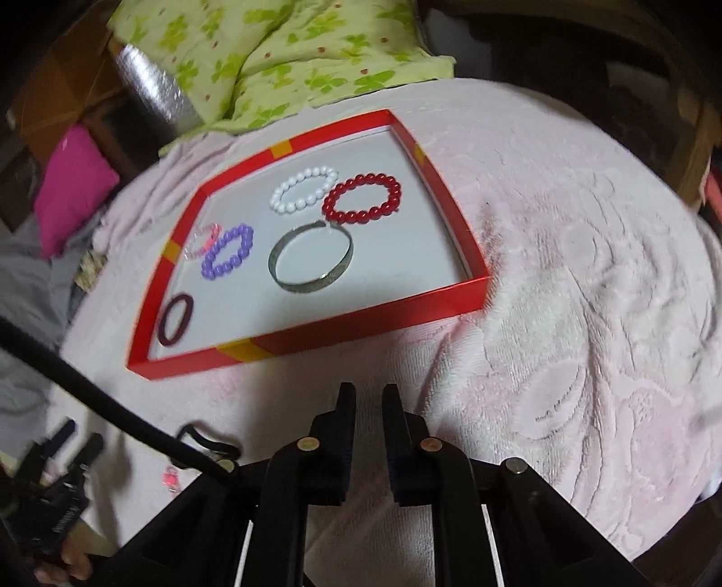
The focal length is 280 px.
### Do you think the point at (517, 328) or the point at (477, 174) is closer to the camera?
point at (517, 328)

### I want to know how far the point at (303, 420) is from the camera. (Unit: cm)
14.2

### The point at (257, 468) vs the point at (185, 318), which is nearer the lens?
point at (257, 468)

